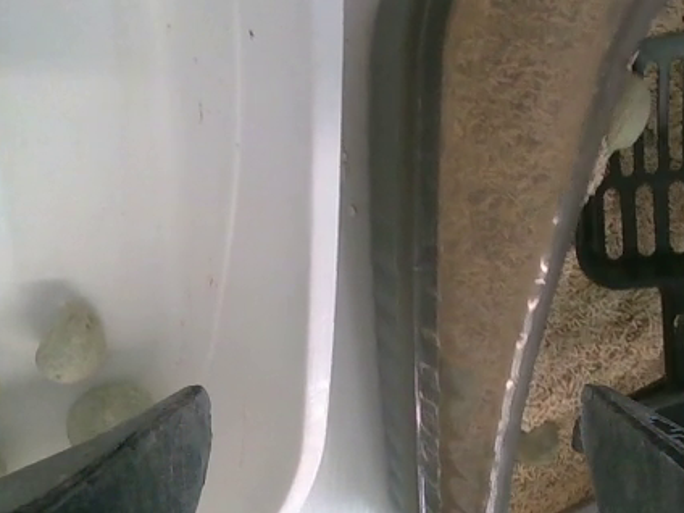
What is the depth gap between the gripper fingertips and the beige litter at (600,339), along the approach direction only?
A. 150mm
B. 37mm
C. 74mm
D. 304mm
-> A
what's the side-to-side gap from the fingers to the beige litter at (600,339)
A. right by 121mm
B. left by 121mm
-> A
